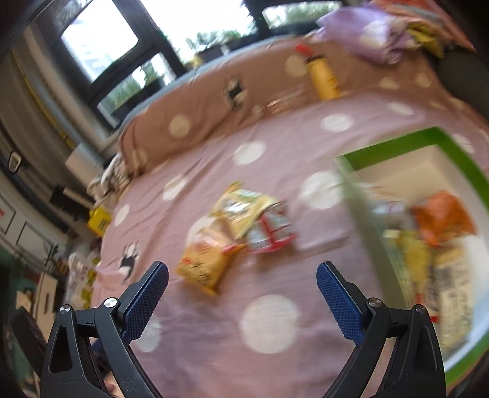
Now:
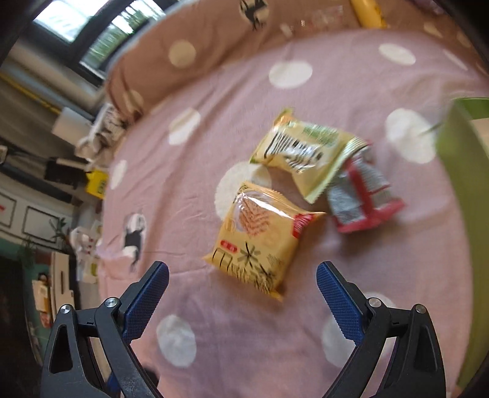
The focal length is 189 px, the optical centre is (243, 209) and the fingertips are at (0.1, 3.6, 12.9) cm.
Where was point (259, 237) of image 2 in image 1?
[204, 255]
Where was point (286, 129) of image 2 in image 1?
[230, 195]
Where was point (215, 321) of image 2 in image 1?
[175, 314]
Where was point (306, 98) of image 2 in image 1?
[253, 172]
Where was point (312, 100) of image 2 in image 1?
[256, 174]
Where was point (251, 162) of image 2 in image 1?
[210, 215]
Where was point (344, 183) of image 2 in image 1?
[258, 226]
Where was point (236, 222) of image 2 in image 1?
[193, 248]
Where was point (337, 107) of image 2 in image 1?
[272, 177]
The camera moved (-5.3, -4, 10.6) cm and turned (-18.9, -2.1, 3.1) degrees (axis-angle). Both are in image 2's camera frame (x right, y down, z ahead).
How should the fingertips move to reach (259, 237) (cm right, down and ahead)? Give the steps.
Match in image 1: (204, 255)
Lens distortion: small
Corrected for the turn = (204, 255) rotated by (18.9, 2.1, -3.1) degrees = (213, 193)
Disparity in x = 213 - 259 = -46 px
Pixels from centre = 213 - 243 = -30 px
Depth = (focal length * move right - pixels from centre * move ahead) / disparity = (189 * (-5.3) - (-30) * 10.6) / (-46) = (-1001.7 - (-318)) / (-46) = -683.7 / (-46) = 14.9 cm
Right of the camera = (x - centre x) * depth / focal length = (259 - 243) * 14.9 / 189 = 1.3 cm
Down from the camera = (y - centre y) * depth / focal length = (237 - 209) * 14.9 / 189 = 2.2 cm
From the fingertips = (right, down, depth) - fingertips = (1.3, 2.2, 14.9) - (0.1, 3.6, 12.9) = (1.2, -1.4, 2.0) cm
If I closed now, would that point be between the fingertips? no
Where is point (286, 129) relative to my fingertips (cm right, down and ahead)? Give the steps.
Match in image 1: (230, 195)
Lens distortion: too large to triangulate
Depth ≈ 16.1 cm
Right of the camera ≈ 4.0 cm
Down from the camera ≈ -7.4 cm
From the fingertips = (right, down, depth) - fingertips = (4.0, -7.4, 16.1) - (0.1, 3.6, 12.9) = (3.9, -11.0, 3.2) cm
If I closed now, would that point be between the fingertips? no
